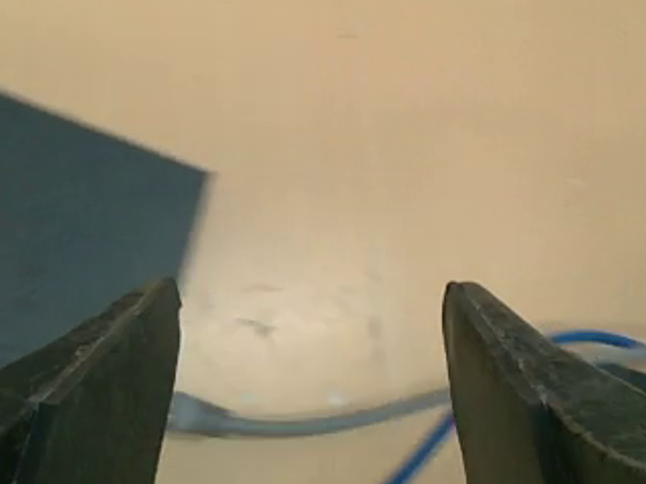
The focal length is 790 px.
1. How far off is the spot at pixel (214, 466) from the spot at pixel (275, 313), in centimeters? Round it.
6
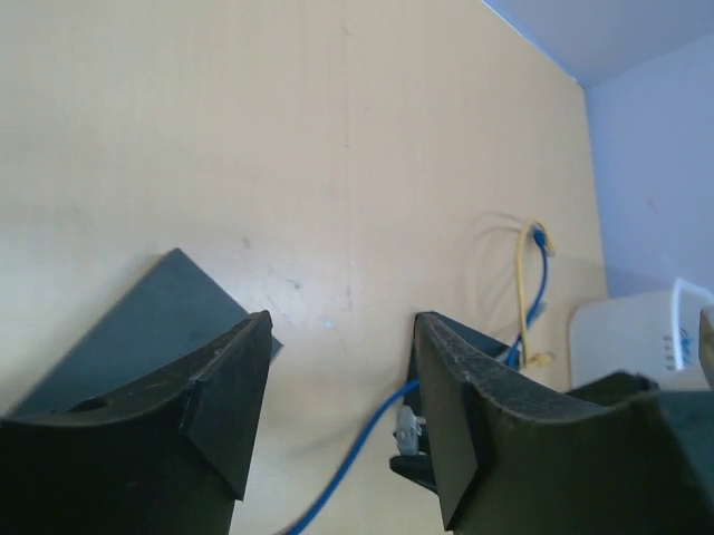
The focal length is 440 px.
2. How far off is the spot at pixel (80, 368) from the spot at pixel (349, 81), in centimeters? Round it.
34
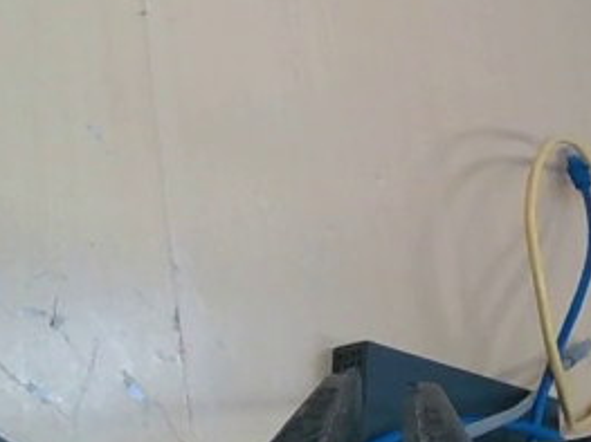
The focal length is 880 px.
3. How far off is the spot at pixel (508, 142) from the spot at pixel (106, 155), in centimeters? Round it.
30
